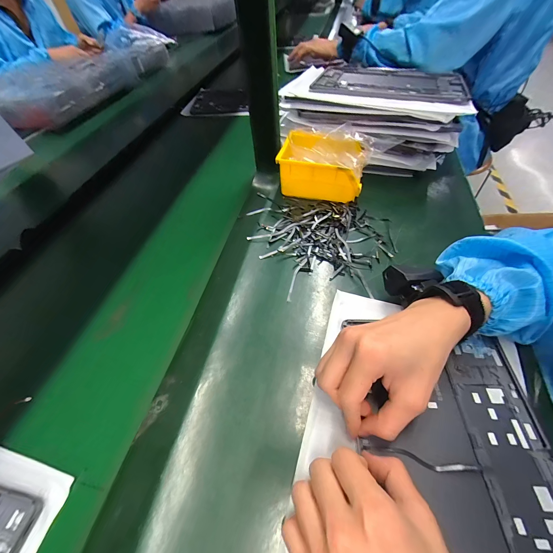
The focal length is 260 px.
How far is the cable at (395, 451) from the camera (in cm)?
23.5
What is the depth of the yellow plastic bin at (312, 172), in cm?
45.4
